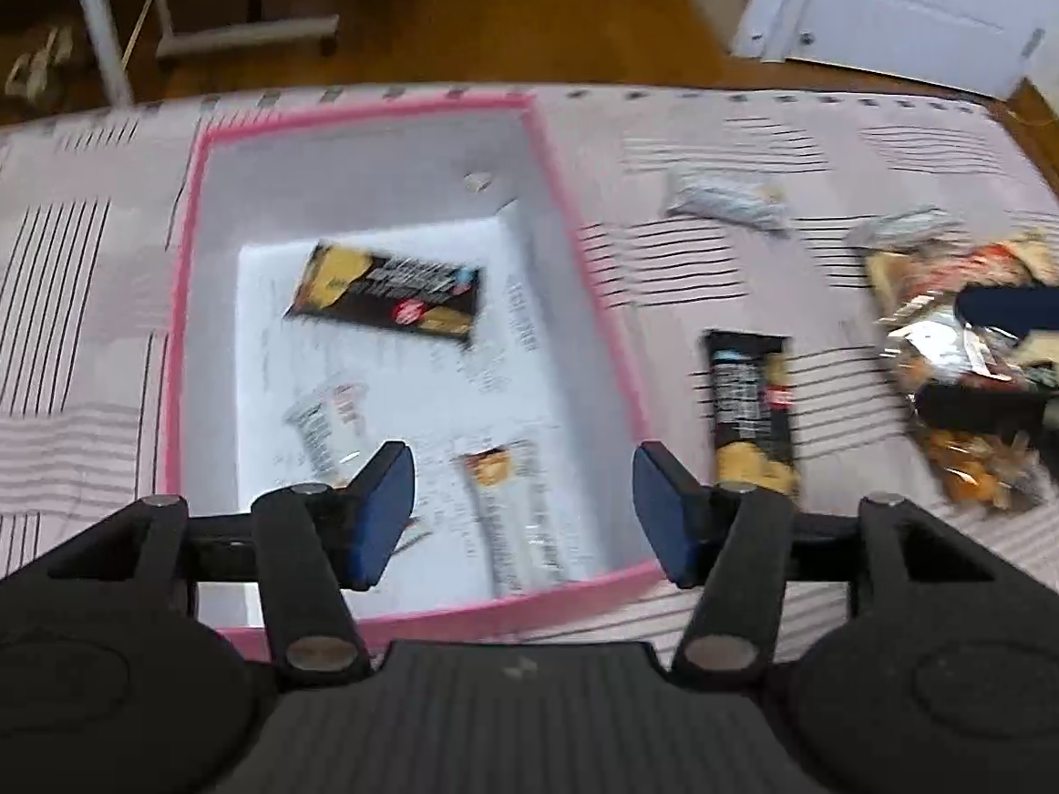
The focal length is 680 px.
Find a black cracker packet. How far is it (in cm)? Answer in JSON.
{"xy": [348, 283], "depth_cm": 42.6}
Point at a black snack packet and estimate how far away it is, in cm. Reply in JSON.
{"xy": [747, 366], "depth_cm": 41.8}
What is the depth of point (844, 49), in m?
1.438
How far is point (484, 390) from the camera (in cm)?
40.6
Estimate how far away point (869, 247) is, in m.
0.478
